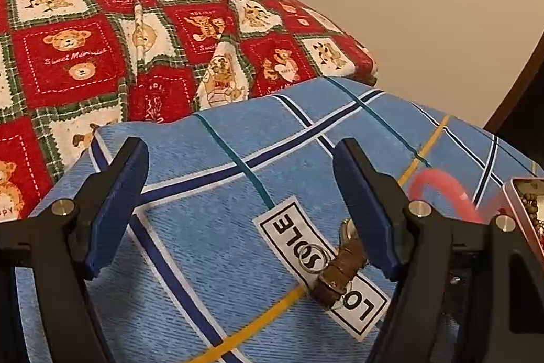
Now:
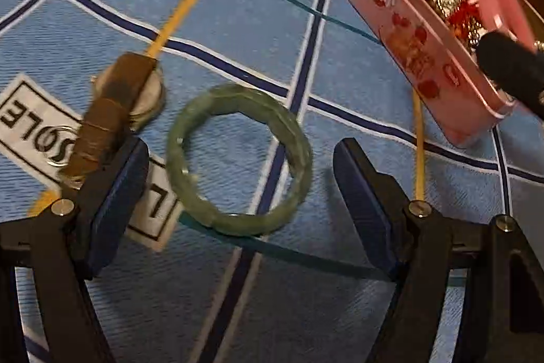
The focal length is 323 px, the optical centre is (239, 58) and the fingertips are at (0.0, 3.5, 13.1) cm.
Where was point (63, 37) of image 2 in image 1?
[321, 178]
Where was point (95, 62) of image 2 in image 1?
[341, 207]
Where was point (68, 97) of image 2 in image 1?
[321, 226]
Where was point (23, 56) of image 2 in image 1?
[293, 182]
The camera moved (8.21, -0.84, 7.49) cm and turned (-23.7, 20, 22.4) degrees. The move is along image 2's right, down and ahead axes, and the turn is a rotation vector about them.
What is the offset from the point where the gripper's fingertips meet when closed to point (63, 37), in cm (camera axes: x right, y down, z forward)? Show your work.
Match in image 1: (321, 178)
Lens distortion: too large to triangulate
Depth by eye ~ 14.9 cm
Right of the camera ~ -9.1 cm
Down from the camera ~ -1.1 cm
From the fingertips = (right, down, depth) - fingertips = (-9.1, -1.1, 14.9) - (0.0, 3.5, 13.1) = (-9.1, -4.6, 1.8) cm
Would closing now pinch that exact spot? no
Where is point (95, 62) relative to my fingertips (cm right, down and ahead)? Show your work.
Match in image 1: (341, 207)
Lens distortion: too large to triangulate
Depth by eye ~ 14.7 cm
Right of the camera ~ -7.1 cm
Down from the camera ~ 0.2 cm
From the fingertips = (right, down, depth) - fingertips = (-7.1, 0.2, 14.7) - (0.0, 3.5, 13.1) = (-7.1, -3.3, 1.6) cm
Would closing now pinch that exact spot? no
